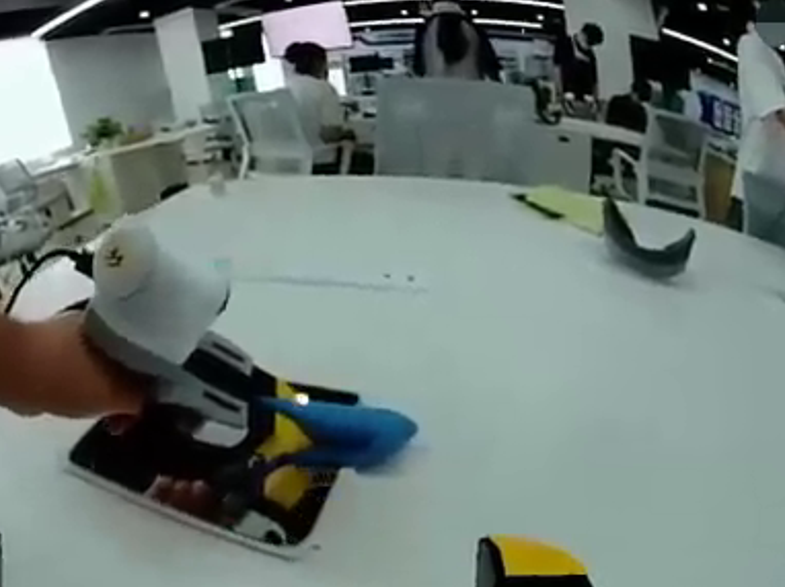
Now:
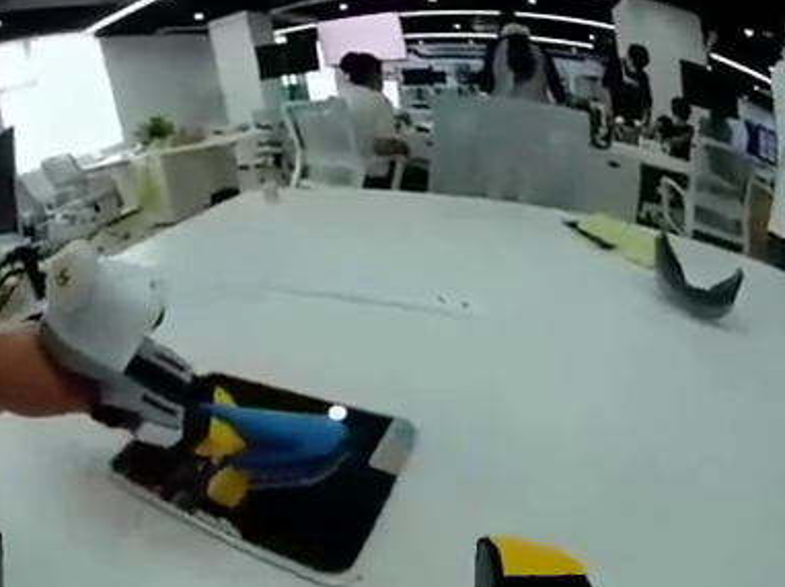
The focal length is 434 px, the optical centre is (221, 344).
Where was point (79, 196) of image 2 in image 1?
[29, 201]
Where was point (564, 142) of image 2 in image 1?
[512, 120]
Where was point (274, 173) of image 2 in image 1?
[223, 167]
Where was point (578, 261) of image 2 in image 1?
[527, 232]
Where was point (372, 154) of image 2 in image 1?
[319, 142]
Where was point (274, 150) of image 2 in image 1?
[223, 144]
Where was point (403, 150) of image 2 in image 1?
[350, 137]
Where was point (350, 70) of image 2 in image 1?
[295, 61]
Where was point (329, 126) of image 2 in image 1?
[277, 117]
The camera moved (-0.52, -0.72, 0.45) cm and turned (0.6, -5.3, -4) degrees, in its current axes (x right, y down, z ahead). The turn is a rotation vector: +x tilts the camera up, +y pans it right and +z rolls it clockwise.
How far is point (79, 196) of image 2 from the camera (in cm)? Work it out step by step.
Same point in image 1: (29, 201)
Lens distortion: too large to triangulate
Depth by eye: about 387.4 cm
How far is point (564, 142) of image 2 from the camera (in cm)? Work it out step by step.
Same point in image 1: (512, 120)
Lens distortion: too large to triangulate
Depth by eye: about 73.9 cm
